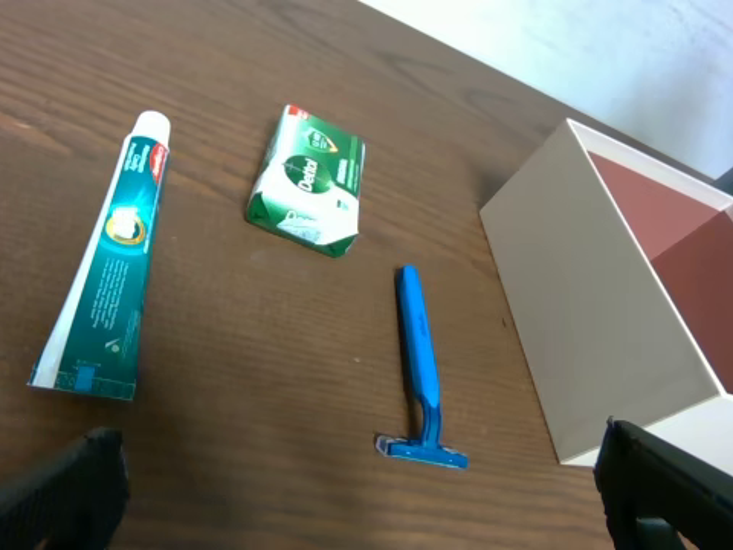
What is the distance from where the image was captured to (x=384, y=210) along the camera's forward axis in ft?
1.07

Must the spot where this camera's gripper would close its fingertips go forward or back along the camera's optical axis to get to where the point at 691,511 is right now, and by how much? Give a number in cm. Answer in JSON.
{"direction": "back", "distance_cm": 2.4}

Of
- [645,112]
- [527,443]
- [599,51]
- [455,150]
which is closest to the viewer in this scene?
[527,443]

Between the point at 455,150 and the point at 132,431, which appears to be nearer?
the point at 132,431

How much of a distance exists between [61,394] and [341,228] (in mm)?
147

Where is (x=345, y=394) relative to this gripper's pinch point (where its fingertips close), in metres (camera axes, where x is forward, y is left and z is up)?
(0.135, 0.006, -0.022)

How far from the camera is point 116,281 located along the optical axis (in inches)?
7.57

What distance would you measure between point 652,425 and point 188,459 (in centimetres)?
20.0

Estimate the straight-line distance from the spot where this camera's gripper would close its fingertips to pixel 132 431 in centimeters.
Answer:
11.7

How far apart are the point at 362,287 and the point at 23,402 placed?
0.537ft

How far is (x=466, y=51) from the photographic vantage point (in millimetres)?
580

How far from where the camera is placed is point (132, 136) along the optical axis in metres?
0.23

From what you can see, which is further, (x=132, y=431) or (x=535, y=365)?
(x=535, y=365)

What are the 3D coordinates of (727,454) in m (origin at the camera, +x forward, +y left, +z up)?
(0.263, -0.189, -0.094)

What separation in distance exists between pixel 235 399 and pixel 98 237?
0.09m

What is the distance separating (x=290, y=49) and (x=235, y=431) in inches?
12.36

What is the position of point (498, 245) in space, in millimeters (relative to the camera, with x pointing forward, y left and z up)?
(352, -93, 21)

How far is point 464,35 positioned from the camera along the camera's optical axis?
1.853ft

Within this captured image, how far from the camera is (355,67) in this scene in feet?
1.40

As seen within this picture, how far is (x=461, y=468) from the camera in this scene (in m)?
0.23

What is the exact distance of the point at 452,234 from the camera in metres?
0.35

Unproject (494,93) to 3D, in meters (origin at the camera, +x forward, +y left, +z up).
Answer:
(0.549, -0.140, 0.199)

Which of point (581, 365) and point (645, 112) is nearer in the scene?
point (581, 365)

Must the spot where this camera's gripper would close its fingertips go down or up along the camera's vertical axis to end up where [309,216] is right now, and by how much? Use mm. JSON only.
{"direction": "up", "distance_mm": 64}

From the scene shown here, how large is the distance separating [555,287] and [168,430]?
0.22 meters

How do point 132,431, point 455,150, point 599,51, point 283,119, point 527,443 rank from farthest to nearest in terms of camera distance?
point 599,51 → point 455,150 → point 283,119 → point 527,443 → point 132,431

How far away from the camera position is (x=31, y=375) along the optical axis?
171 millimetres
